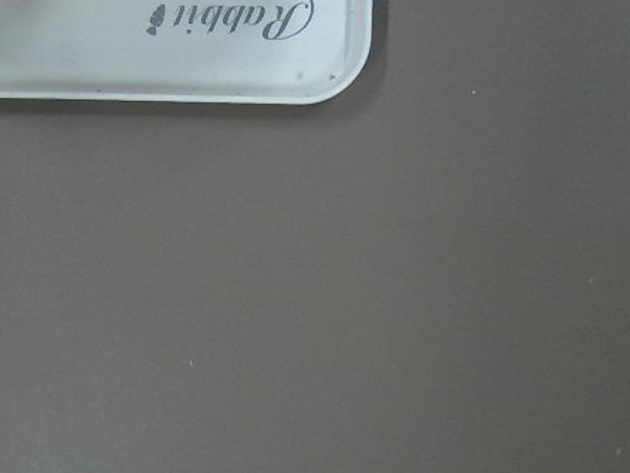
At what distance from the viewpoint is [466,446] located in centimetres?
34.3

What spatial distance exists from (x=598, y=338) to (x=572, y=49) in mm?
149

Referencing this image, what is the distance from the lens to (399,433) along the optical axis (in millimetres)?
343

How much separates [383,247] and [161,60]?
15.1 cm

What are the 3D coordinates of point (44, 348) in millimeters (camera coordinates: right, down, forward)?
(-144, 60, 345)

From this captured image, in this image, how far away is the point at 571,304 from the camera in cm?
34.3

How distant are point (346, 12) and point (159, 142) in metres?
0.118

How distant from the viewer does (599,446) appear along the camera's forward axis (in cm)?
34.2

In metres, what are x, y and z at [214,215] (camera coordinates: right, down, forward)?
(-0.053, -0.011, 0.345)

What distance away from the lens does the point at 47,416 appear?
13.58 inches

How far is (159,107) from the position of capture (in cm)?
34.6

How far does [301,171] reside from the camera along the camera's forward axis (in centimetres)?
34.5

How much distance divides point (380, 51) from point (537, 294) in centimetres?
14.9

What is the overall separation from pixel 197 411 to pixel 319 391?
0.065m

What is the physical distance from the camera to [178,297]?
0.345 m

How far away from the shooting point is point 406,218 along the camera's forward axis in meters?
0.344

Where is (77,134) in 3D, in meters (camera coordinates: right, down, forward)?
(-0.126, -0.054, 0.346)

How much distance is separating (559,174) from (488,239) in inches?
1.93
